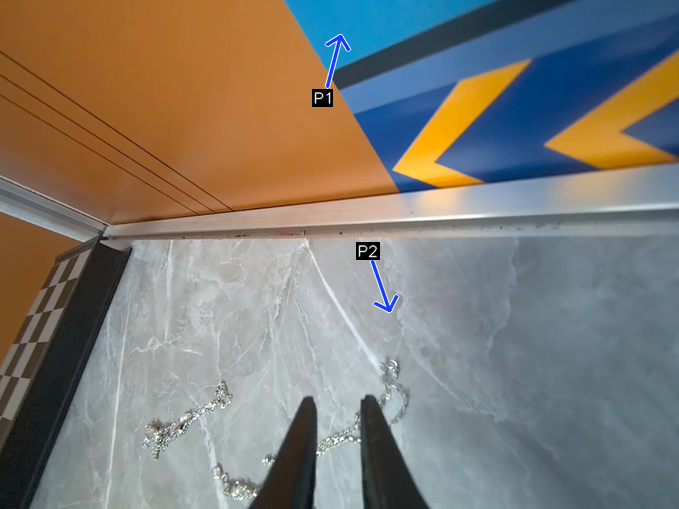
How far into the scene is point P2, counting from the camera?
About 15.8 cm.
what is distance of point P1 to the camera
About 12.2 cm.
